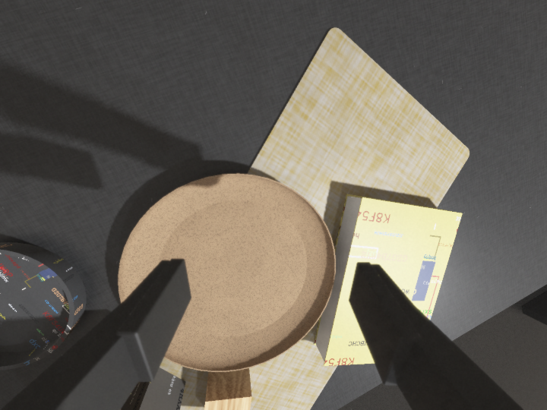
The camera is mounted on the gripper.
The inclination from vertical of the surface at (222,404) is 89 deg.
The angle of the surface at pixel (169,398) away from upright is 0 deg.
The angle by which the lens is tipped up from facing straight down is 15 deg.
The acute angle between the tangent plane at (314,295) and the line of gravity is 63 deg.
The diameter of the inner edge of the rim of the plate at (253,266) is 8 inches.
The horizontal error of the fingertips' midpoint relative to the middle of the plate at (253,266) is 2 inches.
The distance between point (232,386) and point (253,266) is 5 inches.
